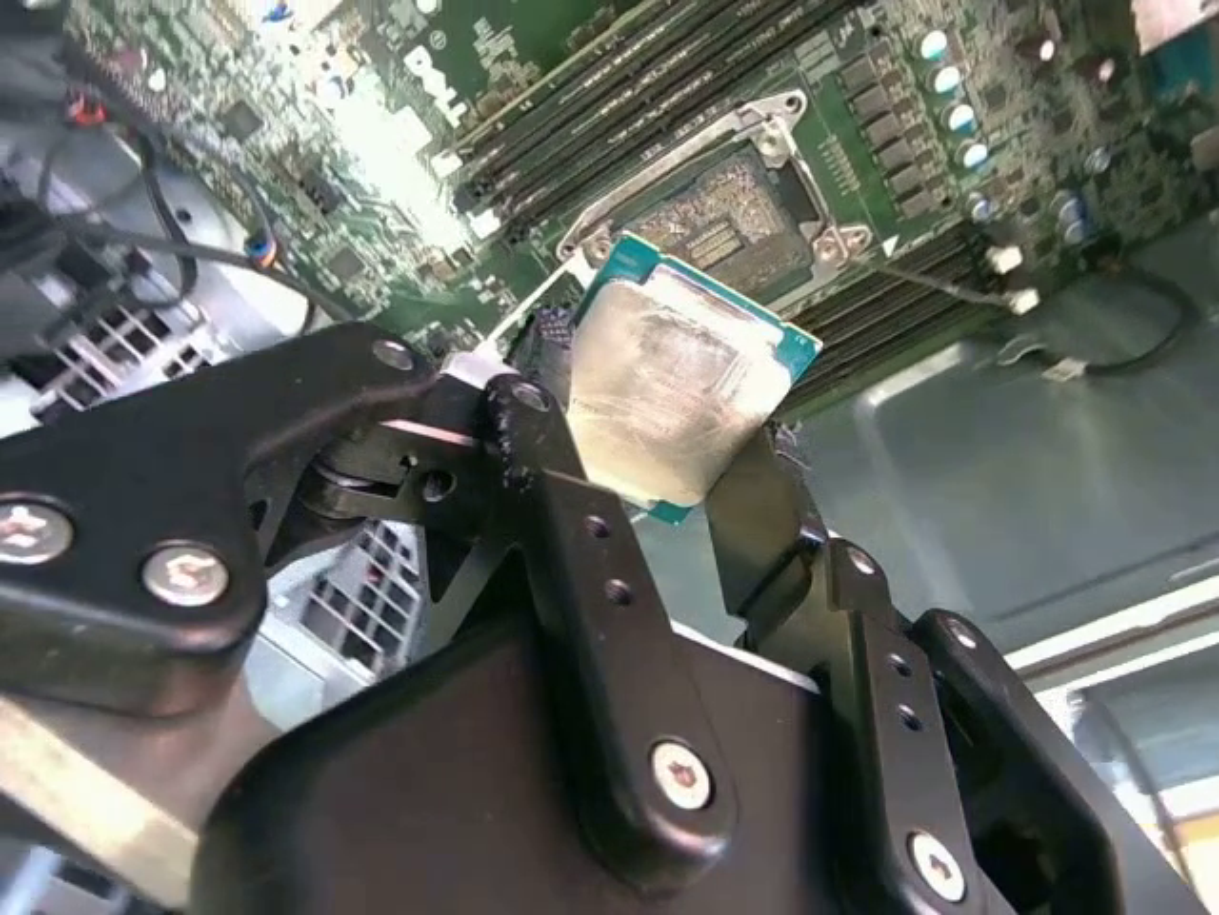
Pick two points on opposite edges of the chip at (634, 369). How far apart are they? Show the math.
True size: about 4.1 cm
Edge pixels: (571, 333), (748, 434)
Apparent size = sqrt((748 - 571)^2 + (434 - 333)^2) = 204 px
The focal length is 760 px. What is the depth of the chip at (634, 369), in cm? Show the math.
Distance = focal length * true size / apparent size = 760 * 4.1 / 204 = 15.3 cm
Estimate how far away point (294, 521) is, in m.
0.10
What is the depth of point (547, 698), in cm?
7.1
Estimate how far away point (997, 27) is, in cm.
24.1
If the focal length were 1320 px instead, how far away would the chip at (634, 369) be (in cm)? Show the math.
Distance = focal length * true size / apparent size = 1320 * 4.1 / 204 = 26.5 cm
